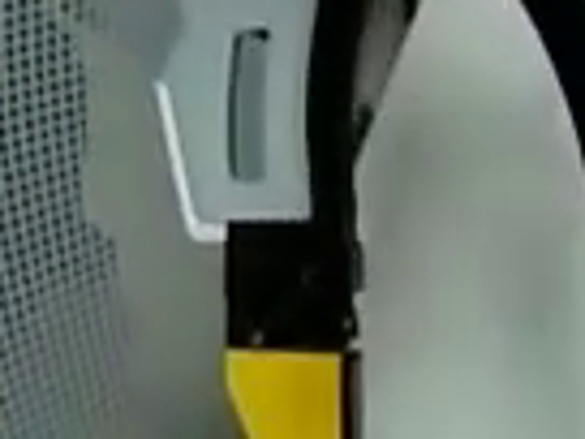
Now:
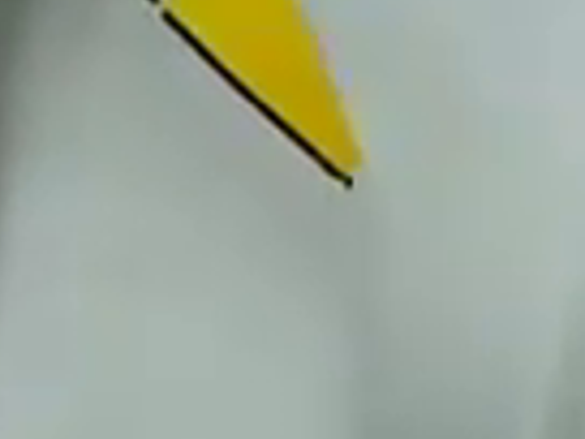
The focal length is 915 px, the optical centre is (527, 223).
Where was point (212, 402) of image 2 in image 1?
out of view
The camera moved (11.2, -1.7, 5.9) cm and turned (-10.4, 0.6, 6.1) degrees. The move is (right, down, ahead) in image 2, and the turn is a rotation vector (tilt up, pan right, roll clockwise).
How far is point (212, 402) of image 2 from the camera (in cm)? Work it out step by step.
Match in image 1: out of view, so can't triangulate
Depth: about 21.3 cm
